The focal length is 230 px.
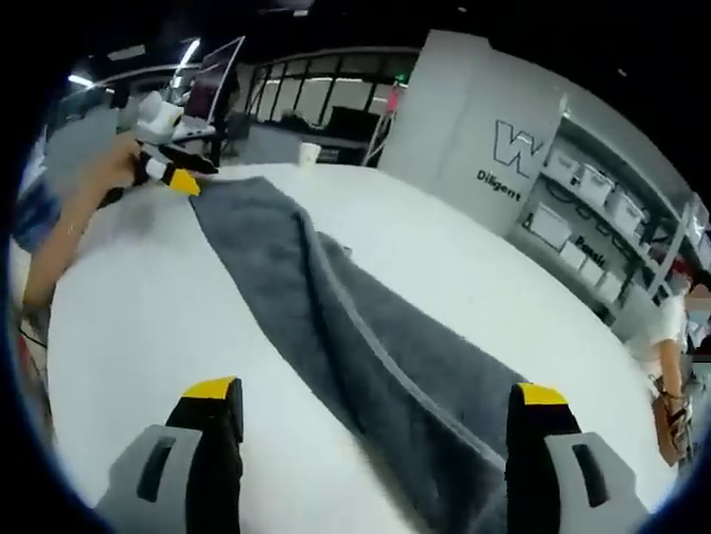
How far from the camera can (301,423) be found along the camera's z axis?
14.4 centimetres

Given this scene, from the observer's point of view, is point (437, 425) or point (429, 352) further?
point (429, 352)

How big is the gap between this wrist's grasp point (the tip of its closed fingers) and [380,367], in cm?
6.4

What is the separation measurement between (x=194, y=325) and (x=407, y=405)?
20.0 centimetres

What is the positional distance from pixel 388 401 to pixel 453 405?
67 mm

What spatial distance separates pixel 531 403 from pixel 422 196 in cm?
83.2

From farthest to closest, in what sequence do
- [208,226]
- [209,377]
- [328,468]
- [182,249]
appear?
[208,226] > [182,249] > [209,377] > [328,468]

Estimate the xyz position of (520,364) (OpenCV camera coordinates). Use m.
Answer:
(0.206, 0.118, 0.256)

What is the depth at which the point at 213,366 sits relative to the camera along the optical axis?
15.1 cm

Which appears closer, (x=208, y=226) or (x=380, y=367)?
(x=380, y=367)

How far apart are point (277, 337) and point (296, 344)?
0.061ft

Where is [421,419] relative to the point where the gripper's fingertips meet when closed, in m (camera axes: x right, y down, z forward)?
(0.031, 0.058, 0.032)

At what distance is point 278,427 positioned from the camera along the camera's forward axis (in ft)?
0.441

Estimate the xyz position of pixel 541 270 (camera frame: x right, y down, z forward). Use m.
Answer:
(0.571, -0.021, 0.626)

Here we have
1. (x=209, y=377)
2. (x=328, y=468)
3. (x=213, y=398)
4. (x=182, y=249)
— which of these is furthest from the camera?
(x=182, y=249)

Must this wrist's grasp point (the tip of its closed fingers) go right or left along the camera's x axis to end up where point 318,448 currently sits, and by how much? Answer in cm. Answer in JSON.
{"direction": "left", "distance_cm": 4.7}

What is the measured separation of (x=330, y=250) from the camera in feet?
1.032

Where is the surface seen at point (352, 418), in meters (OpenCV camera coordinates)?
(-0.012, 0.109, 0.158)

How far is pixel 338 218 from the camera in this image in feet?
1.411

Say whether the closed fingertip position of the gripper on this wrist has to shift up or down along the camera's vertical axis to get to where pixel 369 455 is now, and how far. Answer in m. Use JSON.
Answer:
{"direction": "down", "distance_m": 0.075}

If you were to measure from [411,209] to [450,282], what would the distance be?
0.316 m

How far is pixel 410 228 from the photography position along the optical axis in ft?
1.637

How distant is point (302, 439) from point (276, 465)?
0.096 ft

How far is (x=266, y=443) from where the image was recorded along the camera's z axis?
0.121 metres

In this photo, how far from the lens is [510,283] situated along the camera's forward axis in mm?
452

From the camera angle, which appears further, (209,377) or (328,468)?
(209,377)

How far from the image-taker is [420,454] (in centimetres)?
13.8
